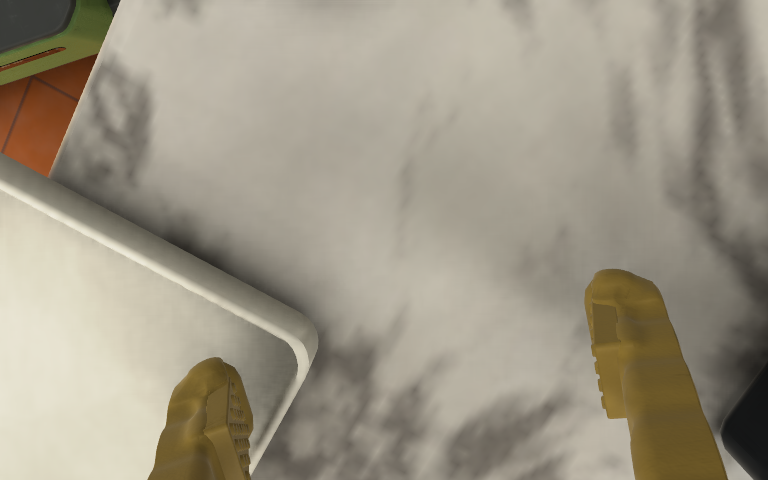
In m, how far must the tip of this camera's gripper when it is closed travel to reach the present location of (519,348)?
0.035

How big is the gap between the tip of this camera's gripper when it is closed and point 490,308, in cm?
2.8

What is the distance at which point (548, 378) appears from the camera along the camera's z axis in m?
0.184

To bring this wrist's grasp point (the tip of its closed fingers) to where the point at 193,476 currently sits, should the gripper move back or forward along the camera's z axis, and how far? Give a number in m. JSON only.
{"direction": "back", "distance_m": 0.053}

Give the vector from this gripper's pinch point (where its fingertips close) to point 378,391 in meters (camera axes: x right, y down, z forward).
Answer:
(-0.010, 0.015, 0.017)

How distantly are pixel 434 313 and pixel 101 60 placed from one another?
0.123 metres

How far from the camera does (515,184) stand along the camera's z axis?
0.172 metres

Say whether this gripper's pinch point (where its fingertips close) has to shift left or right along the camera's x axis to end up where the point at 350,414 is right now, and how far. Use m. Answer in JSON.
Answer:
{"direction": "left", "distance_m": 0.019}

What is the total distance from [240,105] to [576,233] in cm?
10.4

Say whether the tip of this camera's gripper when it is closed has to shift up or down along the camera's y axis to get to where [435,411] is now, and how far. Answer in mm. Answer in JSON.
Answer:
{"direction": "down", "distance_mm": 21}

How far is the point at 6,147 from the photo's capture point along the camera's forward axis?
104.3 cm

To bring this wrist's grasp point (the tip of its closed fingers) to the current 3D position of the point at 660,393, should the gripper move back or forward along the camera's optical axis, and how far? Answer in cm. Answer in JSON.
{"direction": "back", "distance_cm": 6.4}

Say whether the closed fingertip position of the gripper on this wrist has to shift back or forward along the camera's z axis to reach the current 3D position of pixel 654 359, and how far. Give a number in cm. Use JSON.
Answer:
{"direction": "back", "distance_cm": 5.1}

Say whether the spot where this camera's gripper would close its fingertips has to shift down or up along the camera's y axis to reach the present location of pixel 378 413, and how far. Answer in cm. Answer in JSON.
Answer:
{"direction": "down", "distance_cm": 2.2}

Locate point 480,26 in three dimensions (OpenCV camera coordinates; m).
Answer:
(0.026, -0.059, 0.164)

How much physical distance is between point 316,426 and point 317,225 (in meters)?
0.065

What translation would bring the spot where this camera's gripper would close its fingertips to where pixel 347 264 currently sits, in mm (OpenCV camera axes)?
(-19, -25, 10)

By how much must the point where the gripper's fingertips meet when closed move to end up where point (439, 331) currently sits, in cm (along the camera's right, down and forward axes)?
(0.9, -0.4, 1.2)

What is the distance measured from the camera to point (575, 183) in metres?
0.171

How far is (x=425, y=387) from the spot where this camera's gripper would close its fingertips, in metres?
0.022
